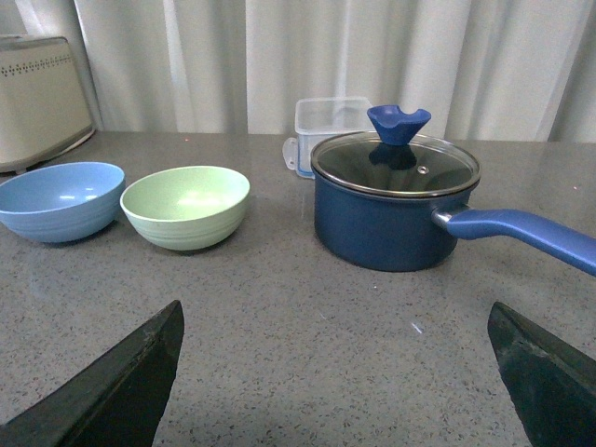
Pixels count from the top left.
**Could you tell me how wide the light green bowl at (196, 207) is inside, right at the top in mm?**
Around 125 mm.

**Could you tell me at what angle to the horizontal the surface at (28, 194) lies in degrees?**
Around 58 deg.

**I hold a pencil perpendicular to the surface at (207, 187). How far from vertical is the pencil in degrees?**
Around 66 deg.

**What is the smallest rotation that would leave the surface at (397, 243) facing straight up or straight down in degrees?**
Around 85 deg.

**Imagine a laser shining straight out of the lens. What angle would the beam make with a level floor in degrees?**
Around 30 deg.

